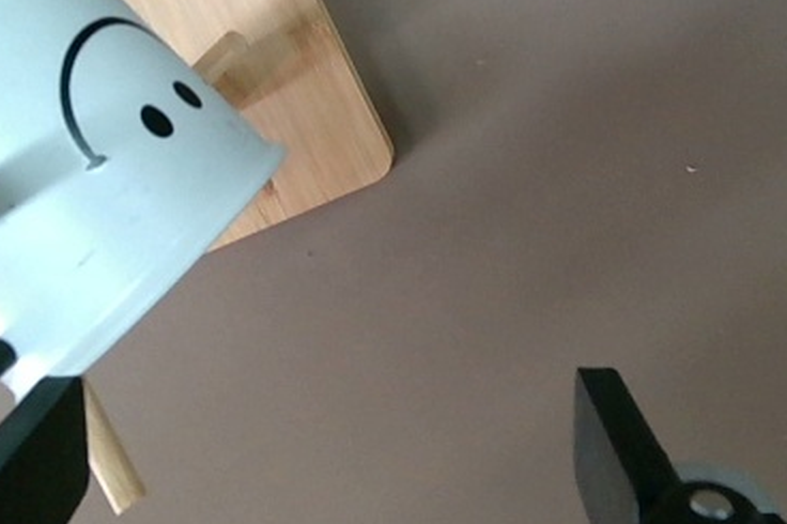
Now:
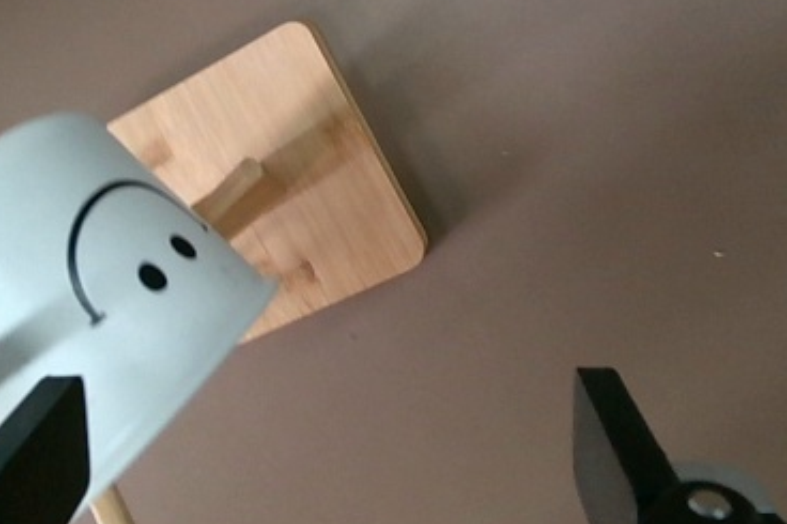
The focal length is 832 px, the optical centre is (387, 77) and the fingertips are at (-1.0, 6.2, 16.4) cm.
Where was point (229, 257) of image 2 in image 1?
[234, 115]
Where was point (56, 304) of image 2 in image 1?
[45, 143]
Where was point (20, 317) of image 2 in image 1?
[0, 158]
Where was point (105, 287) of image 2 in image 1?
[104, 127]
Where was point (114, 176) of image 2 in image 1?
[107, 12]
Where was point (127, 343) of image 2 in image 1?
[128, 191]
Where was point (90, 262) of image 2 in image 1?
[86, 97]
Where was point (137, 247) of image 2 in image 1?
[139, 87]
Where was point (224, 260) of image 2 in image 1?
[230, 116]
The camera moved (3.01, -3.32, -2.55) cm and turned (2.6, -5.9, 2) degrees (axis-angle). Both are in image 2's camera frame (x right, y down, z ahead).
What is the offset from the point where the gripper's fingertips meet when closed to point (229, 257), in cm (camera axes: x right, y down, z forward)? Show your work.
Match in image 1: (234, 115)
Lens distortion: small
With the camera's turn undone = (234, 115) rotated by (-2.6, 5.9, -2) degrees = (323, 156)
Parallax in y = 156 - 257 = -101 px
Pixels from centre = 156 - 77 = 79 px
Depth = (focal length · move down - pixels from centre · move ahead) / parallax = (832 · (-3.32) - 79 · (-2.55)) / (-101) = (-2762.24 - (-201.45)) / (-101) = -2560.79 / (-101) = 25.4 cm
Right of the camera = (x - centre x) · depth / focal length = (229 - 387) · 25.4 / 832 = -4.8 cm
Down from the camera = (y - centre y) · depth / focal length = (257 - 77) · 25.4 / 832 = 5.5 cm
From the fingertips = (right, down, depth) - fingertips = (-4.8, 5.5, 25.4) - (-1.0, 6.2, 16.4) = (-3.8, -0.7, 9.0) cm
Is that point where the fingertips would close? no
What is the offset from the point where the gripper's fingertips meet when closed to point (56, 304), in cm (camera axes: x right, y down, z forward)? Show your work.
Match in image 1: (45, 143)
Lens distortion: small
With the camera's turn undone = (45, 143) rotated by (-2.6, 5.9, -2) degrees = (143, 188)
Parallax in y = 188 - 304 = -116 px
Pixels from centre = 188 - 77 = 111 px
Depth = (focal length · move down - pixels from centre · move ahead) / parallax = (832 · (-3.32) - 111 · (-2.55)) / (-116) = (-2762.24 - (-283.05)) / (-116) = -2479.19 / (-116) = 21.4 cm
Right of the camera = (x - centre x) · depth / focal length = (56 - 387) · 21.4 / 832 = -8.5 cm
Down from the camera = (y - centre y) · depth / focal length = (304 - 77) · 21.4 / 832 = 5.8 cm
From the fingertips = (right, down, depth) - fingertips = (-8.5, 5.8, 21.4) - (-1.0, 6.2, 16.4) = (-7.5, -0.4, 5.0) cm
Is that point where the fingertips would close? no
